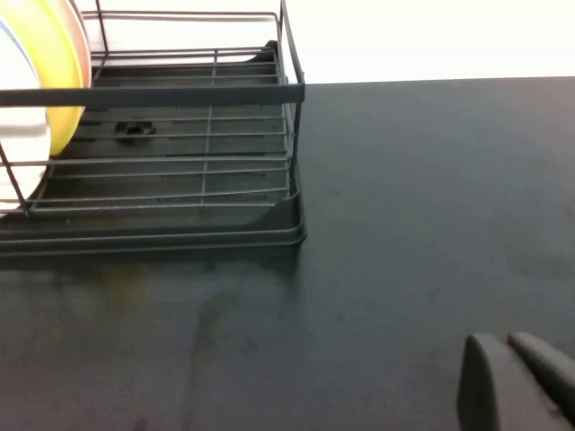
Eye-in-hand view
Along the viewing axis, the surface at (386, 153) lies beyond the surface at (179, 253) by 9.9 cm.
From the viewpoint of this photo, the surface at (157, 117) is 53.8 cm away.
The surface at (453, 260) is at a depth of 40.4 cm.
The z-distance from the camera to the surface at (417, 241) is 41.7 cm.
